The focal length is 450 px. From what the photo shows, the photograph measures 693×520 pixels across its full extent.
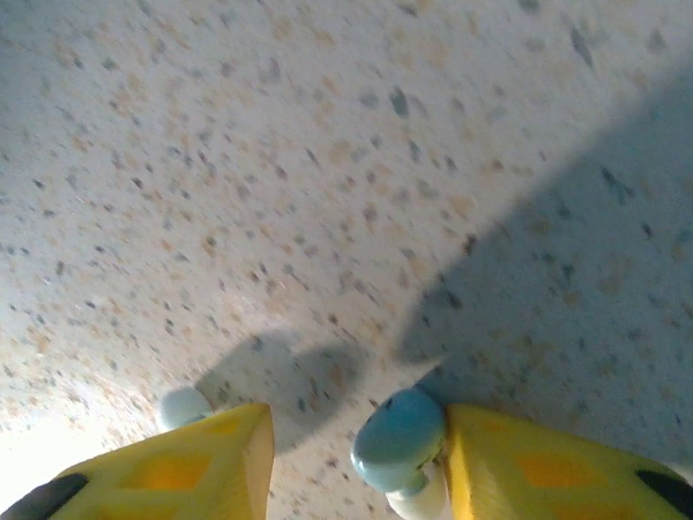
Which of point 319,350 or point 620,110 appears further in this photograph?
point 319,350

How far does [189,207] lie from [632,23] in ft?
0.298

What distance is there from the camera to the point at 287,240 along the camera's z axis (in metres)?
0.097

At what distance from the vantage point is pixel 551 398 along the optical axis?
0.283ft

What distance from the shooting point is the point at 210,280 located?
0.105m

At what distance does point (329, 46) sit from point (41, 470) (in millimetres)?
147

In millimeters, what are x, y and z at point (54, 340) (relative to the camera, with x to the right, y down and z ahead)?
(-80, 22, 124)

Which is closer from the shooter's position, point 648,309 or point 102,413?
point 648,309

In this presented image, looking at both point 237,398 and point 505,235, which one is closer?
point 505,235

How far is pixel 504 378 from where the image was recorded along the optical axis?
88 millimetres

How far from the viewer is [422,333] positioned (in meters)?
0.092

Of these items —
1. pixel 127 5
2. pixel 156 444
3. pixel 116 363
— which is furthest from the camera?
pixel 116 363

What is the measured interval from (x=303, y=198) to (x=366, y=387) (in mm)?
43

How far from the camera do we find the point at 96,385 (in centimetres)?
12.3

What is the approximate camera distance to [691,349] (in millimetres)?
77

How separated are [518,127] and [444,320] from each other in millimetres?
39

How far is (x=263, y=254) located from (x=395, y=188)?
32 millimetres

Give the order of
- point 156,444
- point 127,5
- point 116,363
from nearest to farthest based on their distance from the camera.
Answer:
point 156,444
point 127,5
point 116,363

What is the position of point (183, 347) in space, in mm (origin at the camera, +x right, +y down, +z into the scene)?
(-40, 21, 111)

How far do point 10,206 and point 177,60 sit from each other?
6.4 centimetres

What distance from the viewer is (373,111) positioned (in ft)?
0.282

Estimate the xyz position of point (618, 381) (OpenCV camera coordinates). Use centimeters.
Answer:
(5.0, 2.2, 8.2)

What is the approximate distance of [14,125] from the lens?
0.114 meters
